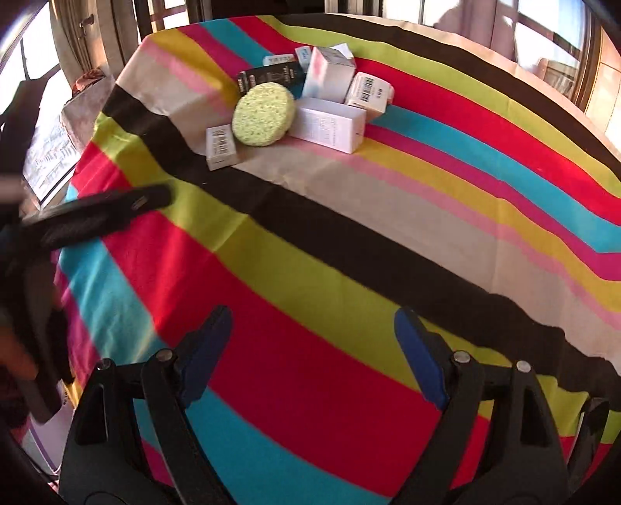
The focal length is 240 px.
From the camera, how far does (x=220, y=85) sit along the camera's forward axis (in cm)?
26.0

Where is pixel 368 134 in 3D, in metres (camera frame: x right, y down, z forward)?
(0.069, -0.140, 0.264)

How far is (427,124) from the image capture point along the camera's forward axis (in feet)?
0.900

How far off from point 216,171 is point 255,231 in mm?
102

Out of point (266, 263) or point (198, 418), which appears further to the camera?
point (266, 263)

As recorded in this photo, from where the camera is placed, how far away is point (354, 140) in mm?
231

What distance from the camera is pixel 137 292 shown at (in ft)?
0.488

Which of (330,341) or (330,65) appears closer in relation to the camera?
(330,341)

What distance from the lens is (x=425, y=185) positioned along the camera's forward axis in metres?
0.210

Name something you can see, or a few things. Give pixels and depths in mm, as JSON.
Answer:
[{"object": "barcoded box", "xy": [369, 93], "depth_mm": 220}, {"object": "long white box", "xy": [330, 124], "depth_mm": 226}, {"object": "round pale-green sponge", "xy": [263, 115], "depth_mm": 230}]

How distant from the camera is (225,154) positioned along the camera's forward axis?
0.223 meters

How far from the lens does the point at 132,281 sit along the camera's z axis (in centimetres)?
15.5

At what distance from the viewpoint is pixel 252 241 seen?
17.5cm

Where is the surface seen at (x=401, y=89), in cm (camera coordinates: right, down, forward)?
(13.6, -24.3, 28.9)

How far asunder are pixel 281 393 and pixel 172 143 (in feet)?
0.923

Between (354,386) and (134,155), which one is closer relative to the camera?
(354,386)

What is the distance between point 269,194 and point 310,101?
0.128 metres

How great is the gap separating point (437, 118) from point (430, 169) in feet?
0.440
